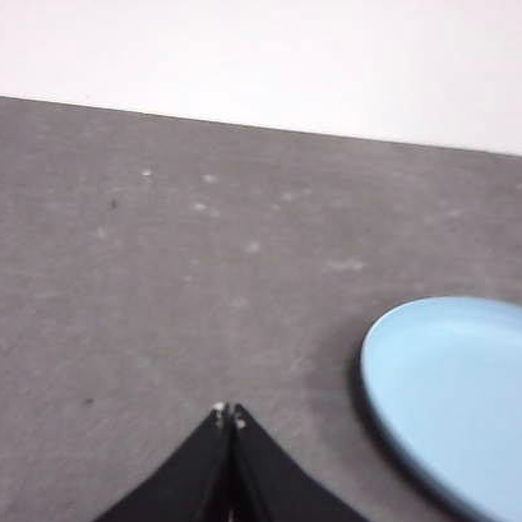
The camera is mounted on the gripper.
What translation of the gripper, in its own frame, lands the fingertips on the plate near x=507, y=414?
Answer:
right by 16.6 cm, down by 11.0 cm, forward by 18.8 cm
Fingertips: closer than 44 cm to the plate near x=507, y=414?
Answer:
yes
